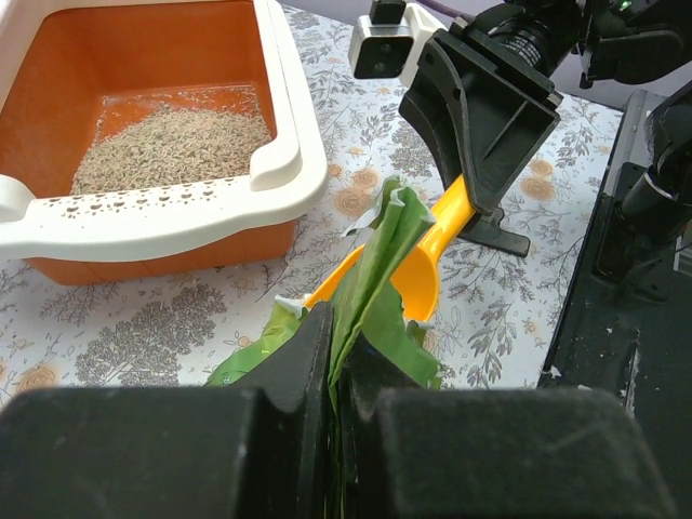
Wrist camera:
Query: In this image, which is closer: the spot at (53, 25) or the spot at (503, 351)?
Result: spot at (503, 351)
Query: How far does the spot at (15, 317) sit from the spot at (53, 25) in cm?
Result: 33.6
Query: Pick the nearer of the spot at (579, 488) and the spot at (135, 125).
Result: spot at (579, 488)
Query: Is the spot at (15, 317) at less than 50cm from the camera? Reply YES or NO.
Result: YES
